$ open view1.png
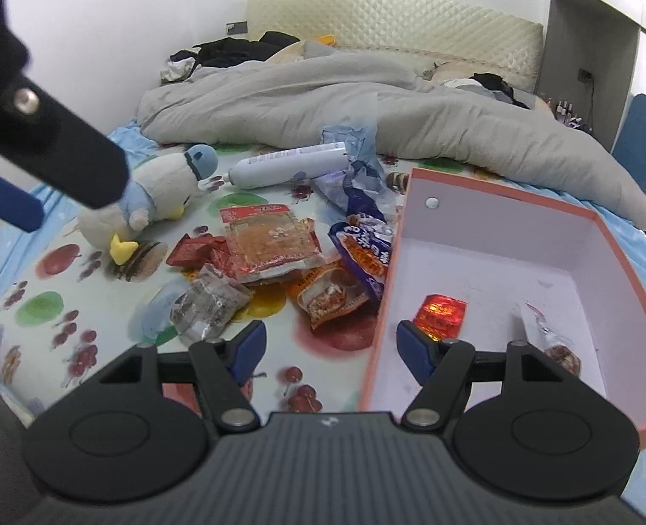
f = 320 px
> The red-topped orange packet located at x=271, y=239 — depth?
15.6 in
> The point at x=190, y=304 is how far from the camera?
13.3 in
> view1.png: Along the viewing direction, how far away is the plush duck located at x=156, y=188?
17.0 in
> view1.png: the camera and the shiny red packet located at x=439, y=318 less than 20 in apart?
yep
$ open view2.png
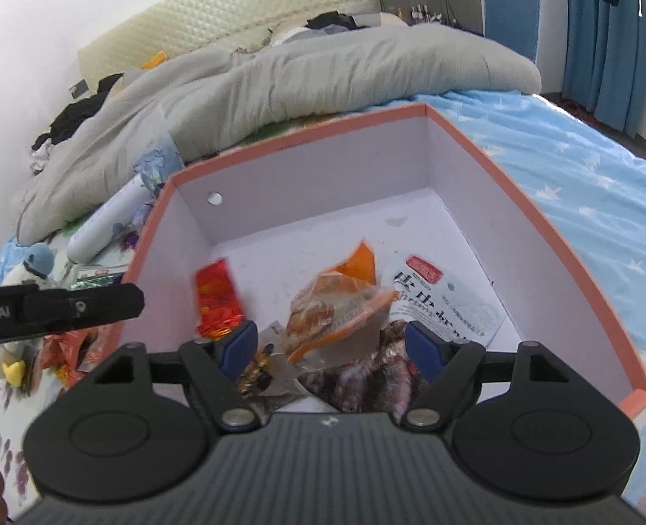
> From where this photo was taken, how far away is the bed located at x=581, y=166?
13.3 in
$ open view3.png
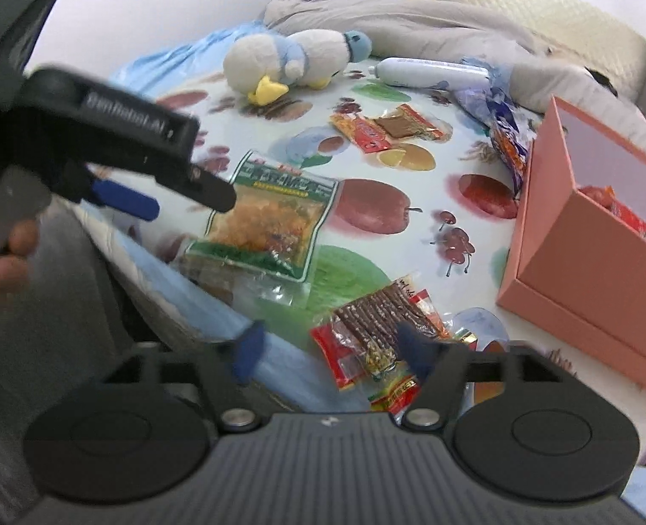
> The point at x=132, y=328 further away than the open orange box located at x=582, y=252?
yep
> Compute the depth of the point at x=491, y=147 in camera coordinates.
16.3 in
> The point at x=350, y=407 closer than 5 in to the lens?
nope
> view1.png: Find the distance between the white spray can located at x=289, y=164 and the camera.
21.2 in
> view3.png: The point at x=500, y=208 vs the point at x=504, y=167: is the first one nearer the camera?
yep
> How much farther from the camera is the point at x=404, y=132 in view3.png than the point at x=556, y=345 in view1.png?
6.3 in
